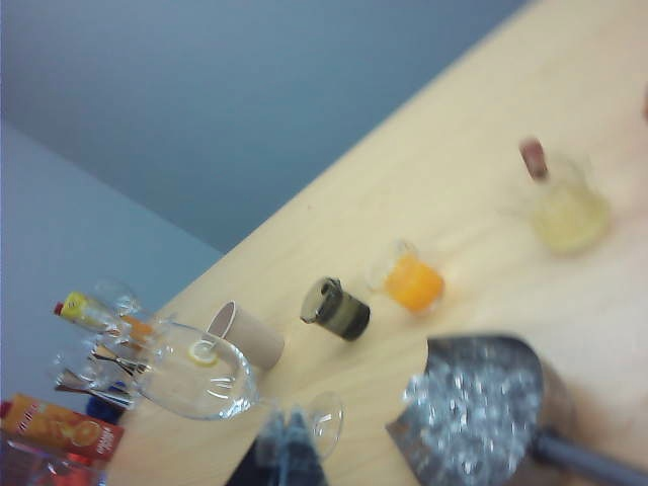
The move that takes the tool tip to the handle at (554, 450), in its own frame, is 5 in to the right, 6 in down and 4 in forward.
